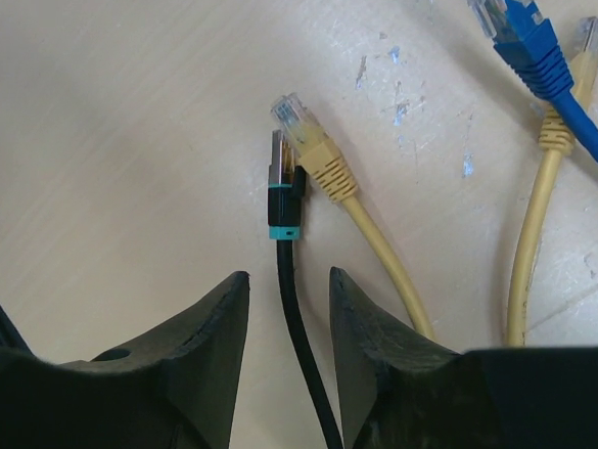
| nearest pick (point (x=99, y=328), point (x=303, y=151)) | point (x=303, y=151) |
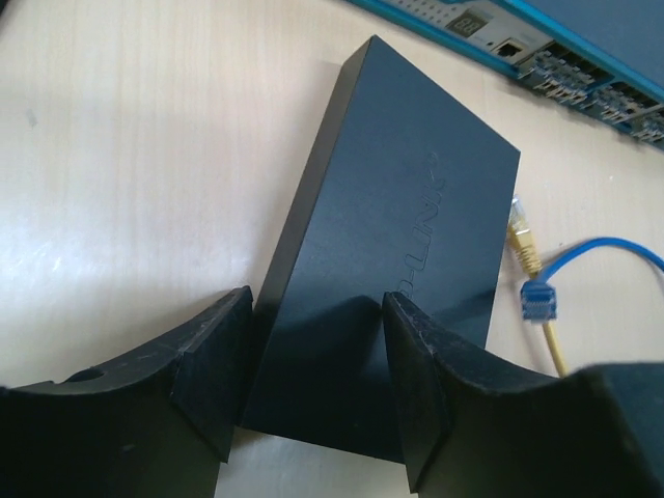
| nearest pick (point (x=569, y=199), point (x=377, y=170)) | point (x=377, y=170) |
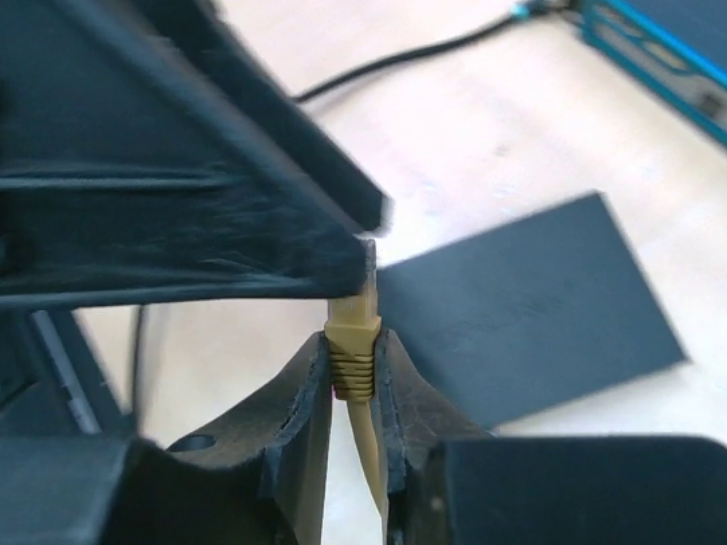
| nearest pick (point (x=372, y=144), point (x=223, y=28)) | point (x=223, y=28) |
